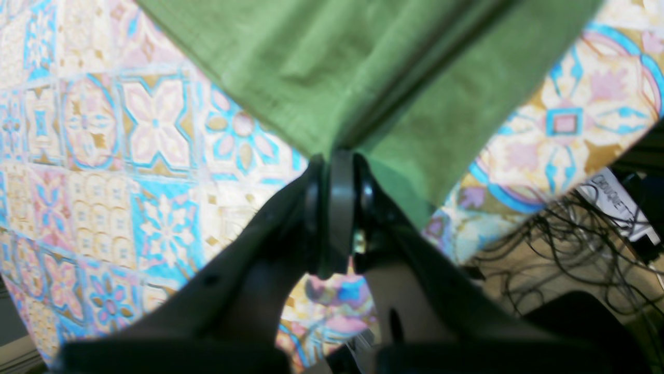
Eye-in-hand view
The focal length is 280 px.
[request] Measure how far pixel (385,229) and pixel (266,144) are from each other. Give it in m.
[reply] 0.129 meters
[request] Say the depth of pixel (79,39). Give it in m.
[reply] 0.245 meters
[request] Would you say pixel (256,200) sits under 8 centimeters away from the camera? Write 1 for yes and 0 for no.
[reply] 0
